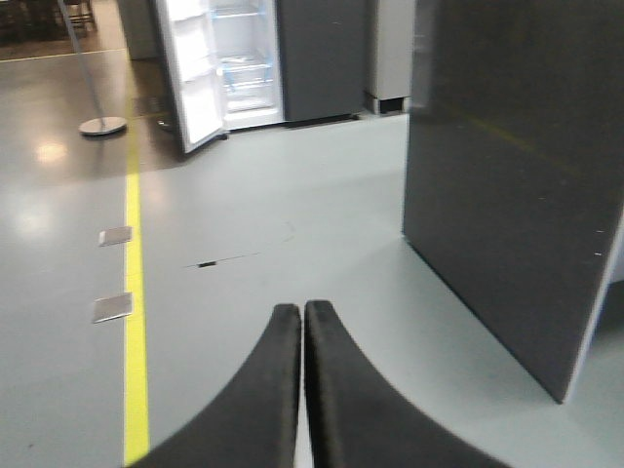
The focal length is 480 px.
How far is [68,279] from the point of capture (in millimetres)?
1659

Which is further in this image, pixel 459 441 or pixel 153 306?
pixel 153 306

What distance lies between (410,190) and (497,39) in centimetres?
64.1

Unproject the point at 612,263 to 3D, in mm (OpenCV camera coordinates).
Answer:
(596, 96, 927)

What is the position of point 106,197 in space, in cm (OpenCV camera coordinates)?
(-86.5, -7.2, 217.5)

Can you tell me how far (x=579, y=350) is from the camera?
1.069 metres

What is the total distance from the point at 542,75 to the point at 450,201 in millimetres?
494

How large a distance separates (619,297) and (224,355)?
1.173m

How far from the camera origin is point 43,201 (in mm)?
2181

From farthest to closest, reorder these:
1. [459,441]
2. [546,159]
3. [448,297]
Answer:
[448,297], [546,159], [459,441]

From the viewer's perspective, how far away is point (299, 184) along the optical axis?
217.5 centimetres

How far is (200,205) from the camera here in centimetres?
206.8

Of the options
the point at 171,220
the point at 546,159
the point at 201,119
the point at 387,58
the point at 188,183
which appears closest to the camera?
the point at 546,159

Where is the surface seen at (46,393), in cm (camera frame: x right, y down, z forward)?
(-64.8, 46.1, 124.6)

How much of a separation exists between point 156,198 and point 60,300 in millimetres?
690

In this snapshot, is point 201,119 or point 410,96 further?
point 201,119

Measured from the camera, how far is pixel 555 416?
1128 mm

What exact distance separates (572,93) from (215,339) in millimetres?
1059

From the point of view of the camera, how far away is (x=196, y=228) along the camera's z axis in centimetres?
189.9

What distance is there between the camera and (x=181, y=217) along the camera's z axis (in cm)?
198.3

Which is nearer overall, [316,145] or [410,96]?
[410,96]

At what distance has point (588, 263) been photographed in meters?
0.982

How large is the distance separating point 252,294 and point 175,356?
1.007ft
